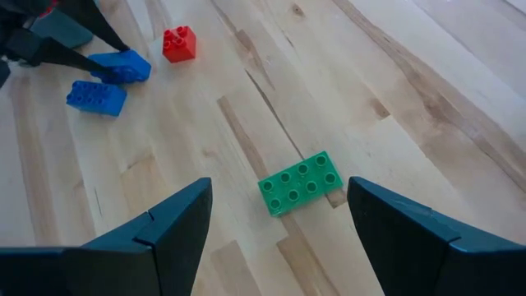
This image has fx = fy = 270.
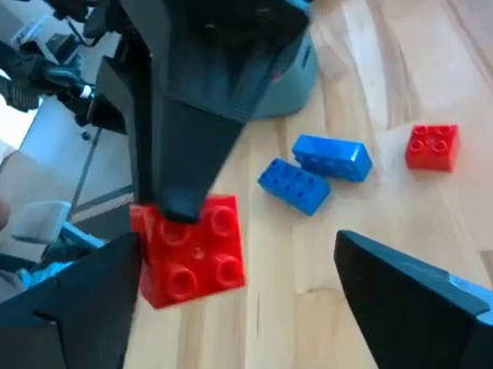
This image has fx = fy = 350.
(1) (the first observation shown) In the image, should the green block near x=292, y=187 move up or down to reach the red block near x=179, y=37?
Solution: Up
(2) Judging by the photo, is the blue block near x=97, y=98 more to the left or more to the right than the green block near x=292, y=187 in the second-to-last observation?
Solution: Left
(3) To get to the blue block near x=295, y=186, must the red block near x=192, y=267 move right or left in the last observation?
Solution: Right
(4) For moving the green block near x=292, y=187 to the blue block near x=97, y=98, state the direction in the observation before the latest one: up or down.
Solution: Up
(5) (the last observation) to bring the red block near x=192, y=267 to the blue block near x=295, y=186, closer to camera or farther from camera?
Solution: Farther
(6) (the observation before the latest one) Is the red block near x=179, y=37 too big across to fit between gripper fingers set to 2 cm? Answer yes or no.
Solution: Yes
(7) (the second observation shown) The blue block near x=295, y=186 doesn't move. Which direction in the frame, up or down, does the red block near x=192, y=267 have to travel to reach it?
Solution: Up
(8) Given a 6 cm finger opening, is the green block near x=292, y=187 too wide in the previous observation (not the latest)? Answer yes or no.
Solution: No
